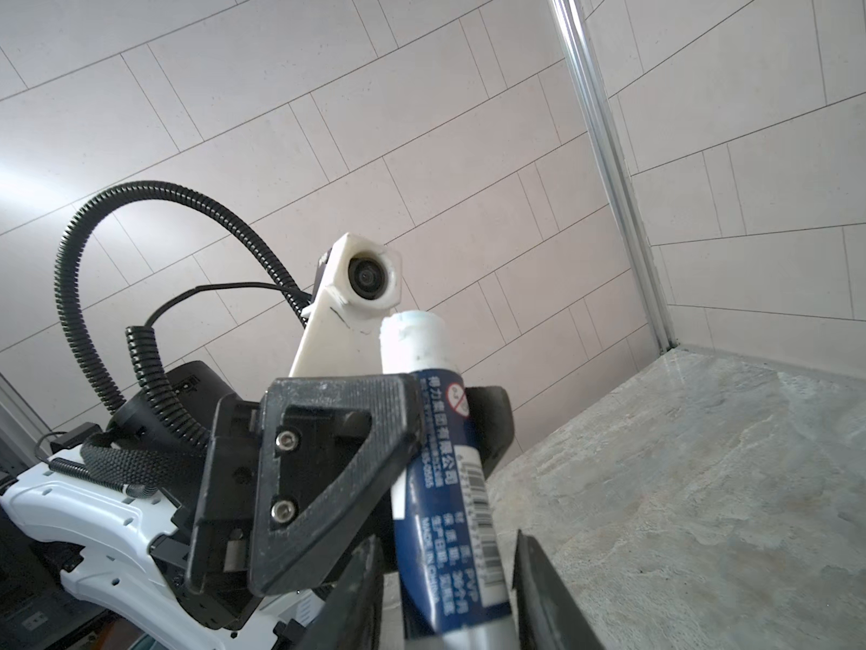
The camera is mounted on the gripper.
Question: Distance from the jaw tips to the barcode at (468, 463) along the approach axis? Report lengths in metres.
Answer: 0.009 metres

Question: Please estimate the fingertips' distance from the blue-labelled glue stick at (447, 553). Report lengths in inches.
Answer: 0.6 inches

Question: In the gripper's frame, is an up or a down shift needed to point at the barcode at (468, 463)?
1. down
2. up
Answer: 2.

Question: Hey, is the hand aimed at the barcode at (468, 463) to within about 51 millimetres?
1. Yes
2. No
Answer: 1.

